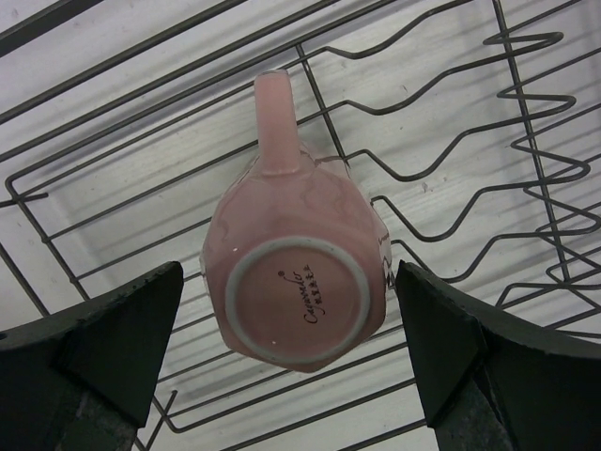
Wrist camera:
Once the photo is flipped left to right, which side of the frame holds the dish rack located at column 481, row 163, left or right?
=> left
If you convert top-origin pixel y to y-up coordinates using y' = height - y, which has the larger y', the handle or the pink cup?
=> the handle
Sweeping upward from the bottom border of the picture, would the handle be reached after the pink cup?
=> yes
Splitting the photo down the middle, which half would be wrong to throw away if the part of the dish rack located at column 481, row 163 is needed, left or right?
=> right
